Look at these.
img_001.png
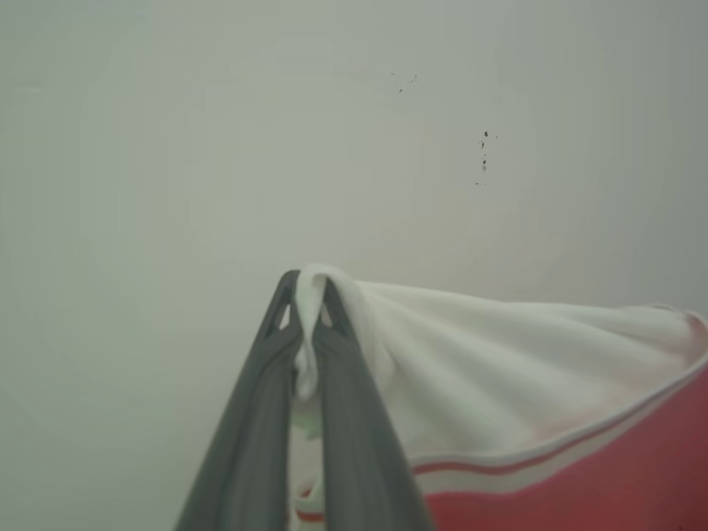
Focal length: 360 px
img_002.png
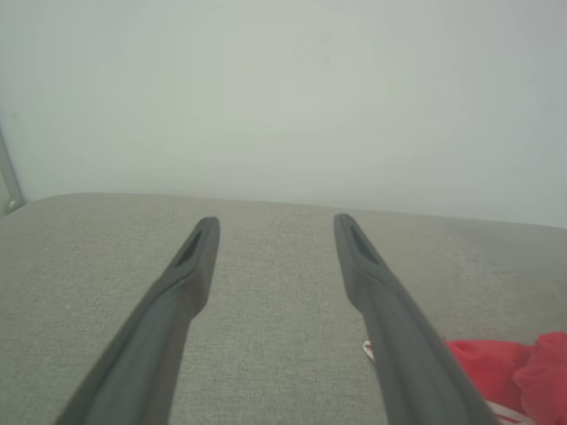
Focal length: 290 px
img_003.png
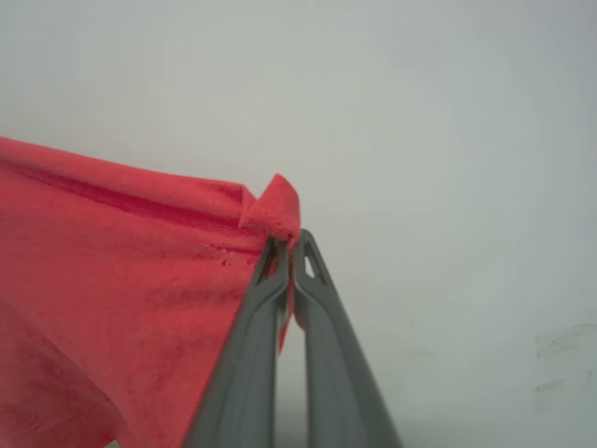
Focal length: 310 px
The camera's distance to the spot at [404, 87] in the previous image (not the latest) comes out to 23.3 inches.
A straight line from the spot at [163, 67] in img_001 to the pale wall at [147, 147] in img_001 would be 3.3 inches long.
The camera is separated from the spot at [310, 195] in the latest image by 14.0 inches.
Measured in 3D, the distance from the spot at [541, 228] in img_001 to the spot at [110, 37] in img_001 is 19.6 inches.
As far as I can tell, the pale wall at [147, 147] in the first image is 14.4 inches from the camera.
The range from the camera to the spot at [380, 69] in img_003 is 12.3 inches.
